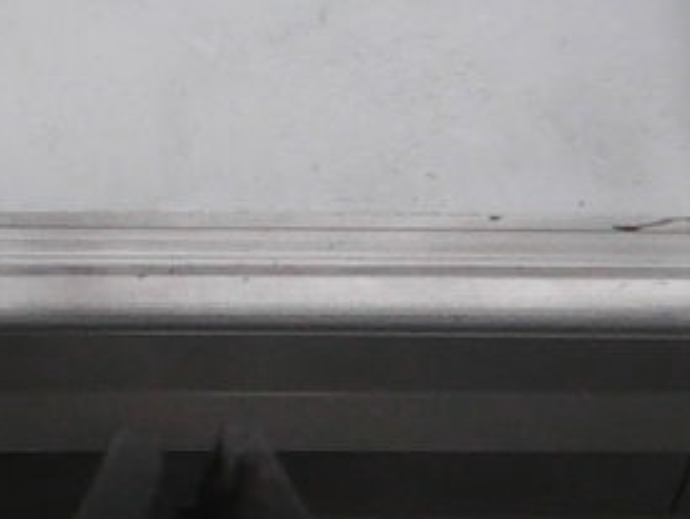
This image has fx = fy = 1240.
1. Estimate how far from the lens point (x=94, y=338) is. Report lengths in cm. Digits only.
20
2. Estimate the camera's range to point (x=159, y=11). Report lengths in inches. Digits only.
8
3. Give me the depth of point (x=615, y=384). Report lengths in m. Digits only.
0.22
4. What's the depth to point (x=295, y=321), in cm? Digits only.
20
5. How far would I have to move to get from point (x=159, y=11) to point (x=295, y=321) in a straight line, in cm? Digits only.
6
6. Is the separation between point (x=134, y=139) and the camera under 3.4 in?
No.
